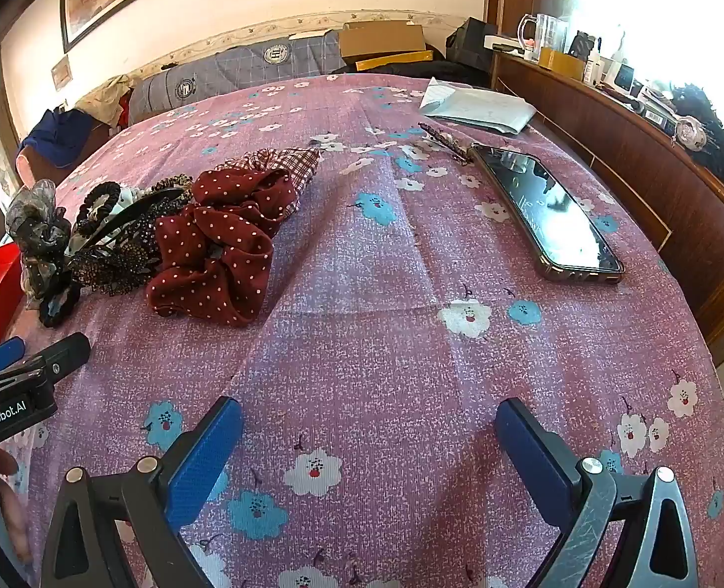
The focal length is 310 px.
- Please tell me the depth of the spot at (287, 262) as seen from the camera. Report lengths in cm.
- roughly 16.4 cm
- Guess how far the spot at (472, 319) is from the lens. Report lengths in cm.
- roughly 13.6 cm
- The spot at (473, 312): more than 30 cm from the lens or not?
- no
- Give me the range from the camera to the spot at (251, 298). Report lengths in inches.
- roughly 5.2 in
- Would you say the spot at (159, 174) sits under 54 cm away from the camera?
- yes
